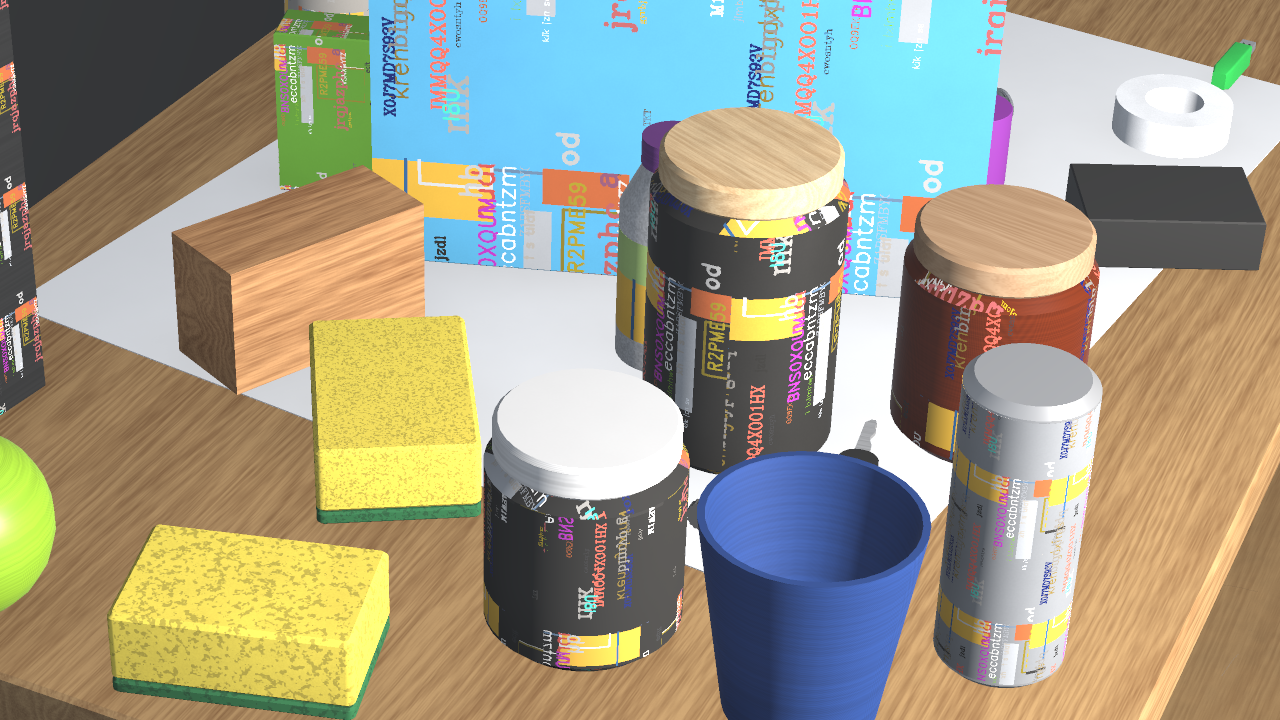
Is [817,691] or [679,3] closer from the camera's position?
[817,691]

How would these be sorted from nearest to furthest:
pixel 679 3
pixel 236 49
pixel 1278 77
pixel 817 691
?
pixel 817 691 → pixel 679 3 → pixel 1278 77 → pixel 236 49

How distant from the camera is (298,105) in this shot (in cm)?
139.5

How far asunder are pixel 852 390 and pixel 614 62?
0.19 metres

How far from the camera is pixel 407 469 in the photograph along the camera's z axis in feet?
3.82

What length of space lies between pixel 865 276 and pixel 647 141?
161mm

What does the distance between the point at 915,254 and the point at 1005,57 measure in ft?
1.33

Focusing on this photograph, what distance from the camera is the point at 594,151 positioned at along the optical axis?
132.4 cm

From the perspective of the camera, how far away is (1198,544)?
3.885ft

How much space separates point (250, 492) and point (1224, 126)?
1.956 feet

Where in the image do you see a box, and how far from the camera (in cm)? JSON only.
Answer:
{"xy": [1169, 215], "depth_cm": 137.4}

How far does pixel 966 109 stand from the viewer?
1292mm

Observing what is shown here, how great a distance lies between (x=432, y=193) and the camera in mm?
1345

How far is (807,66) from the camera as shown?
1.29 meters

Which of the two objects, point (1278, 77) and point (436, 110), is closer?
point (436, 110)

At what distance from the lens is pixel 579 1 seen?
1283 mm

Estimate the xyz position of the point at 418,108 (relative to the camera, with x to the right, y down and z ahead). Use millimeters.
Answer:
(-106, -121, 1321)

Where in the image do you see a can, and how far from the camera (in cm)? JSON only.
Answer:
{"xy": [1016, 513], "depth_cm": 104.7}

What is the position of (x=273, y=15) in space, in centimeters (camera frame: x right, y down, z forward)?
(-26.2, -24.6, 196.4)
